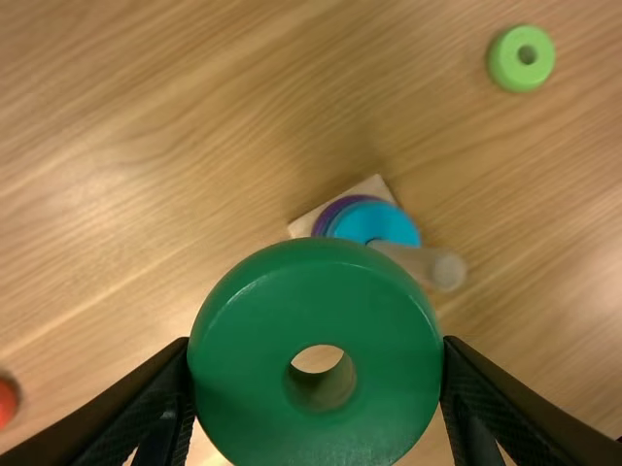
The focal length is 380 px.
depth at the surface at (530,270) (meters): 0.331
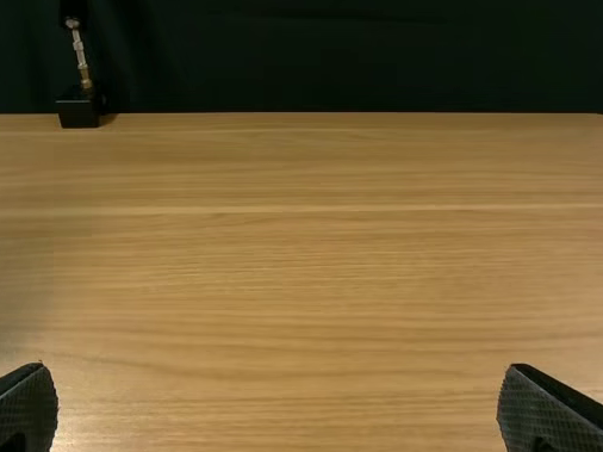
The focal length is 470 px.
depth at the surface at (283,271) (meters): 0.349
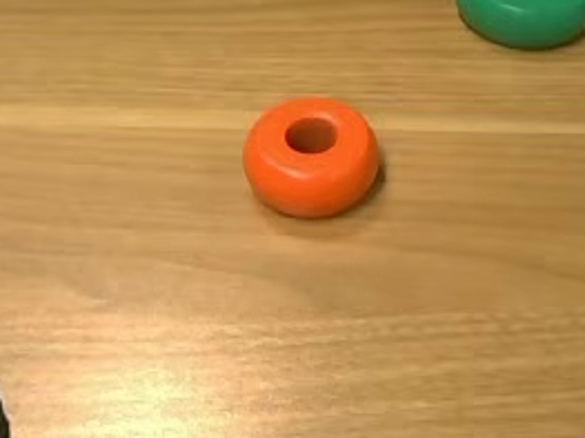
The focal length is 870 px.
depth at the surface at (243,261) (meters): 0.271
